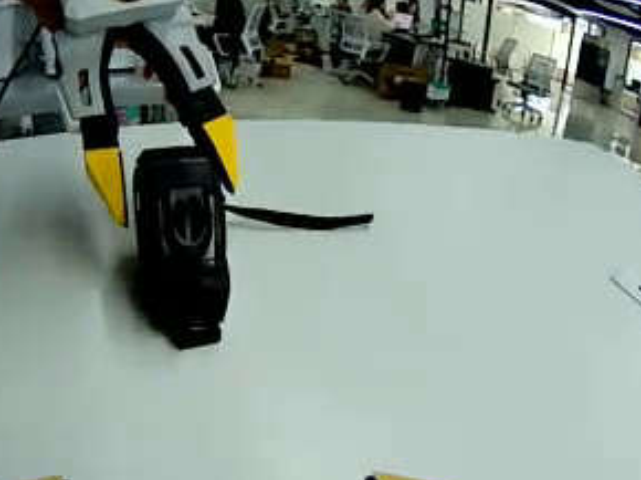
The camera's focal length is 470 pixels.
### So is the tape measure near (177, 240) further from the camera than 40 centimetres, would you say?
no

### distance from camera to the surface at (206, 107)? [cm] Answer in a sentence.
The distance from the camera to the surface at (206, 107) is 27.9 centimetres.

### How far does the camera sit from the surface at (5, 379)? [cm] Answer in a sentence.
The picture puts the surface at (5, 379) at a depth of 18.3 centimetres.

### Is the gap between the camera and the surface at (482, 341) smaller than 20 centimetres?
no

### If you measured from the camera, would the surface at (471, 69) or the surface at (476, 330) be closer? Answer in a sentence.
Of the surface at (471, 69) and the surface at (476, 330), the one in front from the camera's view is the surface at (476, 330).

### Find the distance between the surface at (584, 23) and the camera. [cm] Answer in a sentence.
The depth at the surface at (584, 23) is 540.4 centimetres.

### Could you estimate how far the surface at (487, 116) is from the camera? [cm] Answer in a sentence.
Relative to the camera, the surface at (487, 116) sits at a depth of 472.9 centimetres.

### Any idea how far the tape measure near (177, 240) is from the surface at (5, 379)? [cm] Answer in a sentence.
The distance of the tape measure near (177, 240) from the surface at (5, 379) is about 11.3 centimetres.

